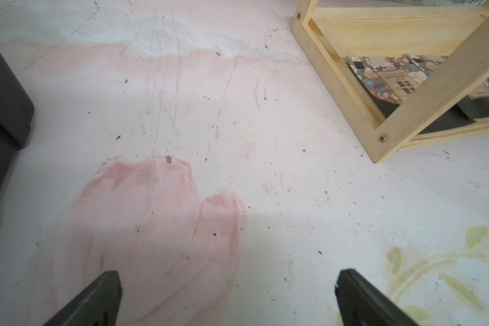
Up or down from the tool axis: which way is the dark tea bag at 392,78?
up
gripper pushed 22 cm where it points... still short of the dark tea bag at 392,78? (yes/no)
no
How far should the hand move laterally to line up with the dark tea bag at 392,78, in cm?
right 14.8
